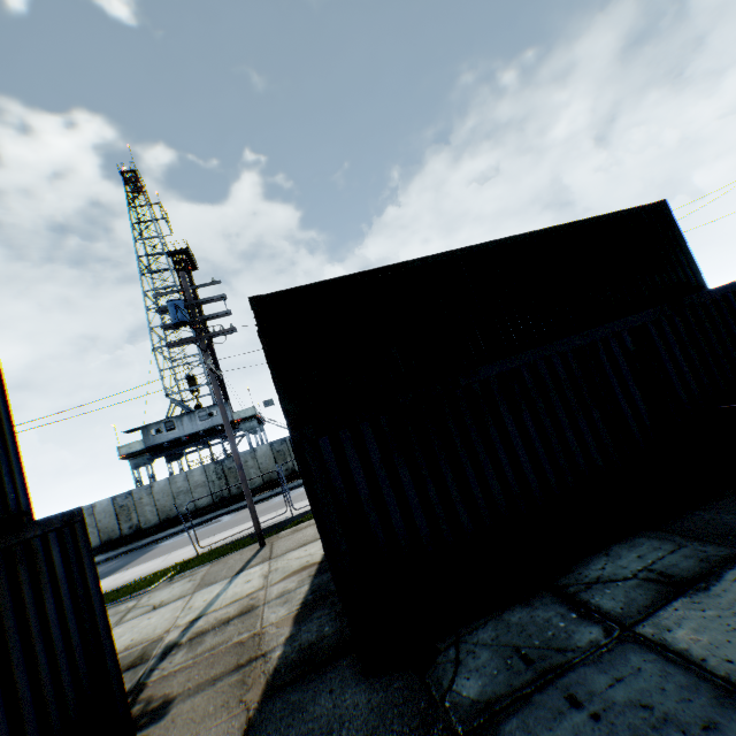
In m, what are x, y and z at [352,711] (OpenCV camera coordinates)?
(-0.16, 3.65, 3.91)

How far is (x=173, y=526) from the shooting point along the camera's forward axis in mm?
25906

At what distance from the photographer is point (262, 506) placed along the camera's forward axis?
2231 cm

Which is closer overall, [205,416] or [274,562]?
[274,562]

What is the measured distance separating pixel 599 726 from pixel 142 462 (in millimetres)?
35025

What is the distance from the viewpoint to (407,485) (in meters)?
4.94

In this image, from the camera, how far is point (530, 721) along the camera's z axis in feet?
10.3

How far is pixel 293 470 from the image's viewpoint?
1120 inches

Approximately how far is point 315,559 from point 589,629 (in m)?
6.57

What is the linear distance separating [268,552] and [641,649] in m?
9.89

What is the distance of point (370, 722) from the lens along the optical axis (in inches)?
145

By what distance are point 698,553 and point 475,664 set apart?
3.05 m

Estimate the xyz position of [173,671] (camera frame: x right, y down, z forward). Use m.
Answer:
(-3.21, 4.99, 6.05)

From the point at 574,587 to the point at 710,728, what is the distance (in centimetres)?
205

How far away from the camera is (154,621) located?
862cm

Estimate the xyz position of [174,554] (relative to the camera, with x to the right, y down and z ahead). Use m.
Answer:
(-8.33, 8.04, 15.83)

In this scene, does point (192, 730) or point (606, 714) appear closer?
point (606, 714)

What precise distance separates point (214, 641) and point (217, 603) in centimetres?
197

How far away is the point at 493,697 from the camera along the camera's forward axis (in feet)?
11.4

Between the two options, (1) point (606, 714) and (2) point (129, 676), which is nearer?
(1) point (606, 714)

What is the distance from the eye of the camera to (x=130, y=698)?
223 inches

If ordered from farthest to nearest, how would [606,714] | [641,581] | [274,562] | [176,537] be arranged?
1. [176,537]
2. [274,562]
3. [641,581]
4. [606,714]

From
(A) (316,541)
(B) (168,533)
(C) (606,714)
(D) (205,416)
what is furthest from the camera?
(D) (205,416)
